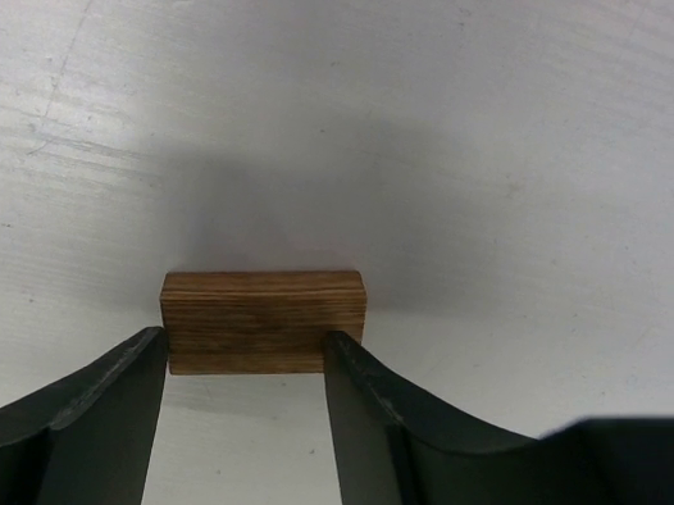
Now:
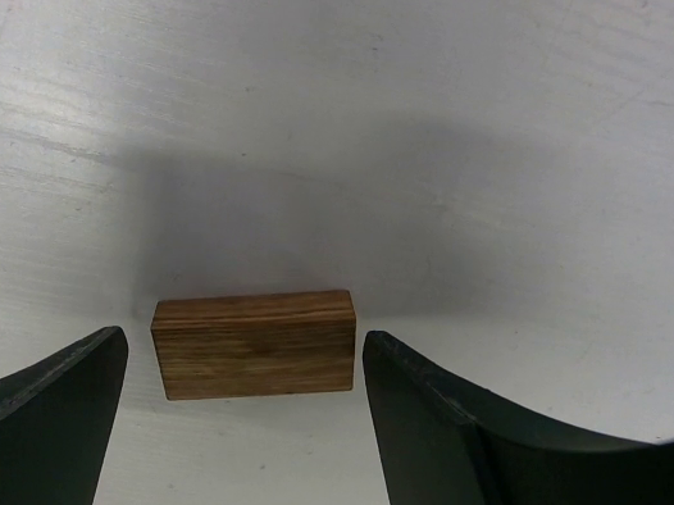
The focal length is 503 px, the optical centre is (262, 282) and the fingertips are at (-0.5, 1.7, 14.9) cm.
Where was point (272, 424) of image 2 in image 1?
[322, 408]
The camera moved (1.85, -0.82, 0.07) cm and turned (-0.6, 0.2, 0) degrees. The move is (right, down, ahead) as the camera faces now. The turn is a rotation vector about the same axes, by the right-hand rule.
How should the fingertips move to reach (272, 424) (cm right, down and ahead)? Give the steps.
Match in image 1: (322, 408)
Lens distortion: small
Corrected for the turn = (322, 408) rotated by (0.6, -0.2, 0) degrees = (320, 402)
Parallax in x = 320 - 272 = 48 px
Pixels from centre = 320 - 262 = 58 px
Depth = (focal length * move right - pixels from centre * move ahead) / parallax = (503 * 1.85 - 58 * 0.07) / 48 = (930.55 - 4.06) / 48 = 926.49 / 48 = 19.3 cm
Right of the camera = (x - centre x) * depth / focal length = (272 - 262) * 19.3 / 503 = 0.4 cm
Down from the camera = (y - centre y) * depth / focal length = (424 - 282) * 19.3 / 503 = 5.4 cm
Offset = (right, down, depth) - fingertips = (0.4, 5.4, 19.3) - (-0.5, 1.7, 14.9) = (0.9, 3.7, 4.4) cm
Would closing now pinch that exact spot? no
